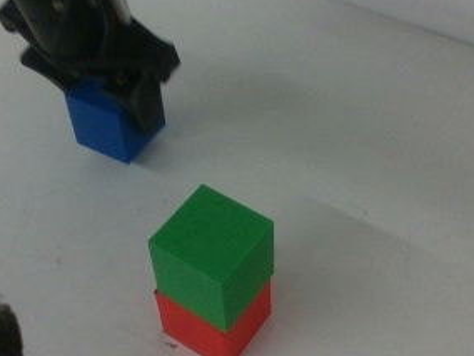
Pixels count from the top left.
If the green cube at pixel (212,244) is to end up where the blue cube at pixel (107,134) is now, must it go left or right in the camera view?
left
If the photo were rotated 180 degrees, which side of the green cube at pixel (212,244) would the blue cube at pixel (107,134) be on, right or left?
right
